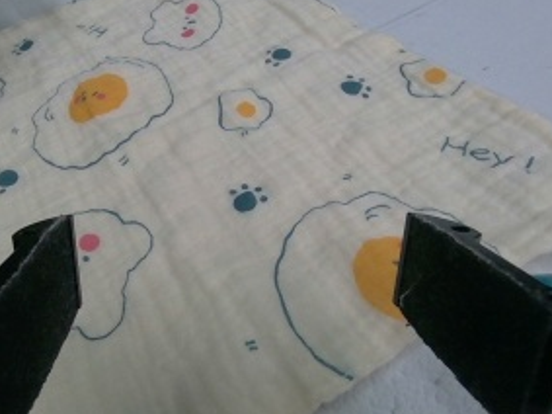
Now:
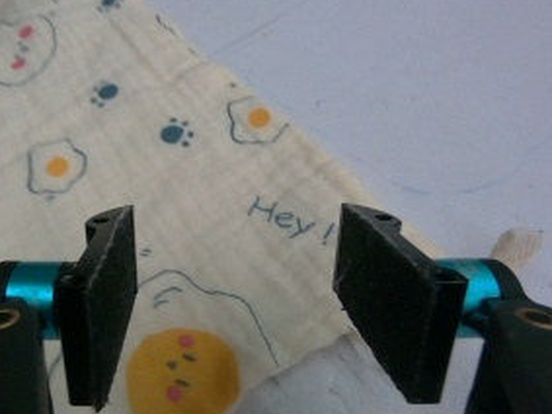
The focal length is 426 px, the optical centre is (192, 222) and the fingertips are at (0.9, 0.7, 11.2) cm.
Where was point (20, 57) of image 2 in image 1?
[188, 28]
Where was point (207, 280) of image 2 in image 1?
[414, 199]
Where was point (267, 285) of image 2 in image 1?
[476, 204]
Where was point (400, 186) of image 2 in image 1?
out of view
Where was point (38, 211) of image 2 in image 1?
[234, 143]
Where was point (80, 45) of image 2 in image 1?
[245, 19]
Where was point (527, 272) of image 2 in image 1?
out of view
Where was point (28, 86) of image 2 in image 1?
[201, 50]
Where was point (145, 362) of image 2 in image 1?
[371, 260]
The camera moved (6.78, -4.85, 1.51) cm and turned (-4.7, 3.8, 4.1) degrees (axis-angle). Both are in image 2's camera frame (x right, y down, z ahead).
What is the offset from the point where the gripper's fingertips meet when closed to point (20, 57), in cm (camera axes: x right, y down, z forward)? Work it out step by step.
Match in image 1: (188, 28)
Lens distortion: small
Corrected for the turn = (188, 28) rotated by (4.7, -3.8, -4.1) degrees = (143, -15)
Shift in x = 143 − 20 = 123 px
Pixels from centre = 143 − 192 = -49 px
Depth = (focal length × move right − pixels from centre × move ahead) / shift = (426 × 6.78 − (-49) × 1.51) / 123 = (2888.28 − (-73.99)) / 123 = 2962.27 / 123 = 24.1 cm
Right of the camera = (x − centre x) × depth / focal length = (20 − 192) × 24.1 / 426 = -9.7 cm
Down from the camera = (y − centre y) × depth / focal length = (57 − 222) × 24.1 / 426 = -9.3 cm
From the fingertips = (right, down, depth) − fingertips = (-9.7, -9.3, 24.1) − (0.9, 0.7, 11.2) = (-10.6, -10.0, 12.9) cm
Between the fingers? no
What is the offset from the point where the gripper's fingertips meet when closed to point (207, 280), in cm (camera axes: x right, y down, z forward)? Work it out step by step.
Match in image 1: (414, 199)
Lens distortion: small
Corrected for the turn = (414, 199) rotated by (4.7, -3.8, -4.1) degrees = (378, 150)
Shift in x = 378 − 207 = 171 px
Pixels from centre = 378 − 192 = 186 px
Depth = (focal length × move right − pixels from centre × move ahead) / shift = (426 × 6.78 − 186 × 1.51) / 171 = (2888.28 − 280.86) / 171 = 2607.42 / 171 = 15.2 cm
Right of the camera = (x − centre x) × depth / focal length = (207 − 192) × 15.2 / 426 = 0.5 cm
Down from the camera = (y − centre y) × depth / focal length = (280 − 222) × 15.2 / 426 = 2.1 cm
From the fingertips = (right, down, depth) − fingertips = (0.5, 2.1, 15.2) − (0.9, 0.7, 11.2) = (-0.4, 1.4, 4.0) cm
Between the fingers? no
